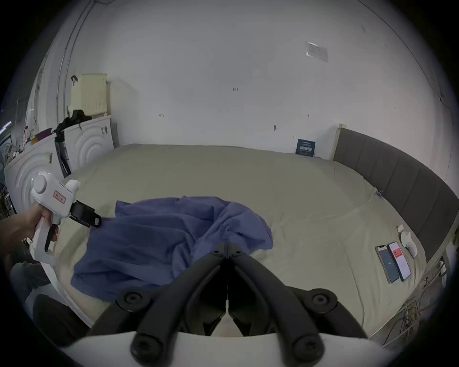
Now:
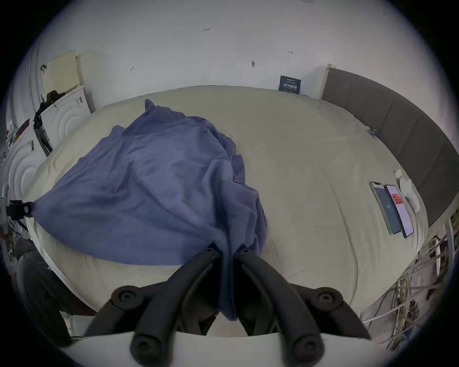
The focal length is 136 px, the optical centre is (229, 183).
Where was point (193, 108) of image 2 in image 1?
[233, 183]
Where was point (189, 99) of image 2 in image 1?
[224, 168]
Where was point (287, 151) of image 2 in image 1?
[318, 237]
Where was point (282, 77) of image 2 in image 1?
[299, 140]
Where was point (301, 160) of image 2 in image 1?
[328, 243]
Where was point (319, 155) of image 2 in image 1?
[340, 235]
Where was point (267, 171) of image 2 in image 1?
[308, 258]
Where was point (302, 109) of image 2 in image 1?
[321, 182]
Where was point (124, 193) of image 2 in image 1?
hidden
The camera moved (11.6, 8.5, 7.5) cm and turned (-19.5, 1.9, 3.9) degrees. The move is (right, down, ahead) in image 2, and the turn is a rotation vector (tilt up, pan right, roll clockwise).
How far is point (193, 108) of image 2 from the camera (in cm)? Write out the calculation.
Same point in image 1: (233, 183)
Lens distortion: too large to triangulate
Depth ~ 40.9 cm
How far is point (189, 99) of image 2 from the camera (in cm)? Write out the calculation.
Same point in image 1: (224, 168)
Lens distortion: too large to triangulate
Depth ~ 49.7 cm
